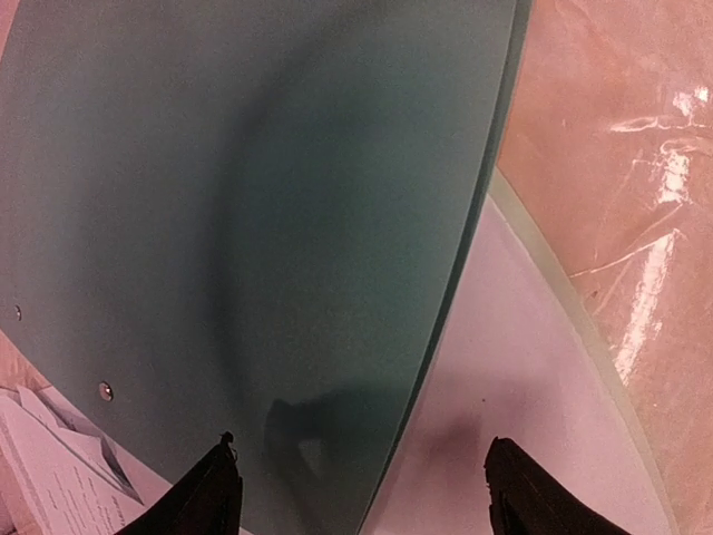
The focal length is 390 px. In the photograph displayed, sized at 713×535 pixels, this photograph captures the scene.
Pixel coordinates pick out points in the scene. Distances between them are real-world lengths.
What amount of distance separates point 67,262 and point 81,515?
0.228 m

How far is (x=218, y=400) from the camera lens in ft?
0.409

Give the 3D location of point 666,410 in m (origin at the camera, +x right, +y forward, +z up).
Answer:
(0.094, 0.088, -0.043)

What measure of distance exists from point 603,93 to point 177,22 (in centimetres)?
14.4

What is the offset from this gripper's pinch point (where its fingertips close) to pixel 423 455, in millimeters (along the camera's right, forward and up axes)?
(20, 20, -8)

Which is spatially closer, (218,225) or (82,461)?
(218,225)

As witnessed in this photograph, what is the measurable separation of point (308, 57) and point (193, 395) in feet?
0.388

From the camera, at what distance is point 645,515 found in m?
0.090

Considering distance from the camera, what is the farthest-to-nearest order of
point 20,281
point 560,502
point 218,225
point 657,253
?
point 20,281
point 218,225
point 657,253
point 560,502

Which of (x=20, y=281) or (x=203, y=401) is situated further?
(x=20, y=281)

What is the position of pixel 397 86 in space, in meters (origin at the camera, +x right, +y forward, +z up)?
(0.011, 0.097, 0.048)

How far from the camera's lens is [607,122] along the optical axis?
0.088 meters

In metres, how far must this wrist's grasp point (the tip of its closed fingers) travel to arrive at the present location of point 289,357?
0.038

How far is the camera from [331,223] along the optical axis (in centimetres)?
10.6

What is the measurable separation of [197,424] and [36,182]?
5.63 inches

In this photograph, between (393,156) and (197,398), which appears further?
(197,398)

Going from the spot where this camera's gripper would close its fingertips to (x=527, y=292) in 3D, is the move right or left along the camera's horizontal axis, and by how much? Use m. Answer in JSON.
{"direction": "right", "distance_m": 0.044}

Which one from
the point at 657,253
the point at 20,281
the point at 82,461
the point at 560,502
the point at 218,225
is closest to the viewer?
the point at 560,502

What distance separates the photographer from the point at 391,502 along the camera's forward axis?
0.119m

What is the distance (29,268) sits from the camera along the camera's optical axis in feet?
0.502

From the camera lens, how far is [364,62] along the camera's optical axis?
0.322 feet

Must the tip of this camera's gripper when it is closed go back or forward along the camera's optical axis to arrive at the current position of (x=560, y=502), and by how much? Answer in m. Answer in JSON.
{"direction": "back", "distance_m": 0.034}

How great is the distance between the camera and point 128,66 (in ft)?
0.405

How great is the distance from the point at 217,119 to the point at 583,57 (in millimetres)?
112

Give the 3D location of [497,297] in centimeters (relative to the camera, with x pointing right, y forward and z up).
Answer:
(3.8, 10.2, -0.8)

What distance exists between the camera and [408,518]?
11.7 centimetres

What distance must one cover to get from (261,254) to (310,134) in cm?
3.7
